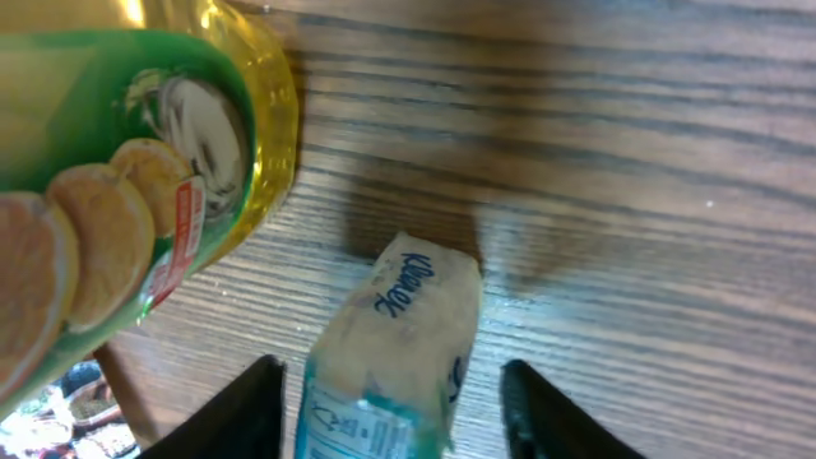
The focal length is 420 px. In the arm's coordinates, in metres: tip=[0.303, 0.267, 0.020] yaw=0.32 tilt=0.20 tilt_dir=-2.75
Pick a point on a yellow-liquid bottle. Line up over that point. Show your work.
Yellow-liquid bottle: at (115, 166)
Going straight down, the gripper lands at: (422, 309)
Offset right in the image ≈ -0.034 m
Offset up in the image ≈ 0.057 m
Image right, in the arm's axes = (cos(yaw), sin(yaw)) = (cos(0.32), sin(0.32)) = (0.949, 0.315)
Image up, in the arm's axes = (-sin(yaw), cos(yaw)) = (-0.315, 0.949)
Move = offset right * image right + offset up * image up = -0.034 * (0.949, 0.315) + 0.057 * (-0.315, 0.949) = (-0.050, 0.043) m
Goal = tip + move = (0.303, 0.267) + (-0.050, 0.043) = (0.253, 0.310) m
Length of the move = sqrt((-0.050)^2 + 0.043^2) = 0.066 m
Lined up before the move (within 0.02 m)? 0.066 >= 0.02, so no
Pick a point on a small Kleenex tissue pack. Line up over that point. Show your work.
Small Kleenex tissue pack: at (411, 306)
Going straight down, the gripper lands at: (422, 309)
Offset right in the image ≈ 0.002 m
Offset up in the image ≈ 0.022 m
Image right, in the arm's axes = (cos(yaw), sin(yaw)) = (cos(0.32), sin(0.32)) = (0.949, 0.315)
Image up, in the arm's axes = (-sin(yaw), cos(yaw)) = (-0.315, 0.949)
Move = offset right * image right + offset up * image up = 0.002 * (0.949, 0.315) + 0.022 * (-0.315, 0.949) = (-0.005, 0.022) m
Goal = tip + move = (0.303, 0.267) + (-0.005, 0.022) = (0.298, 0.289) m
Length of the move = sqrt((-0.005)^2 + 0.022^2) = 0.023 m
Lined up before the move (within 0.02 m)? 0.023 >= 0.02, so no
